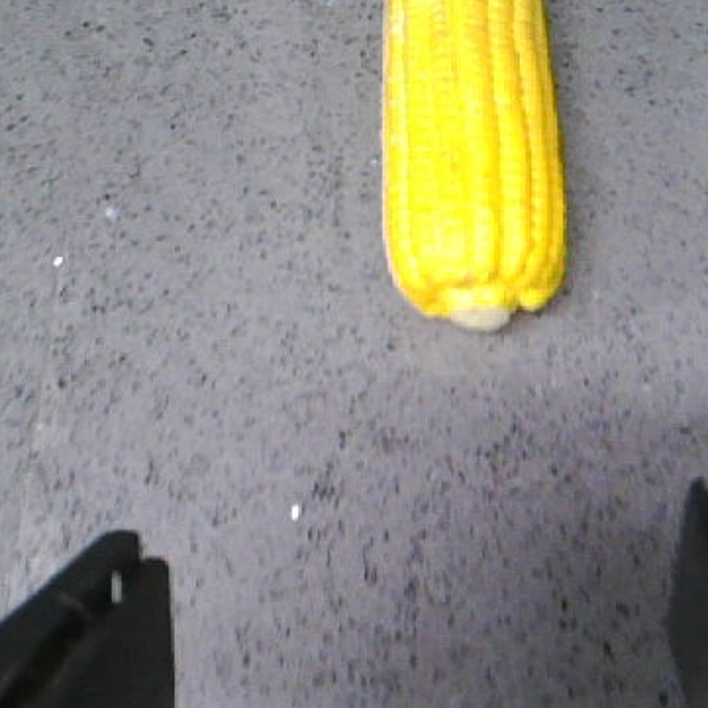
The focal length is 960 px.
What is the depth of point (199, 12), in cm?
32.9
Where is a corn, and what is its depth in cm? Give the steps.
Position in the image: (471, 136)
Edge pixels: (383, 104), (554, 104)
Span in the image = 554 - 383 = 171 px
Physical span: about 4.9 cm
Depth = focal length * physical span / span in the image = 960 * 4.9 / 171 = 27.5 cm
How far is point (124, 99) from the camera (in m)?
0.317
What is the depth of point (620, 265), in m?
0.298
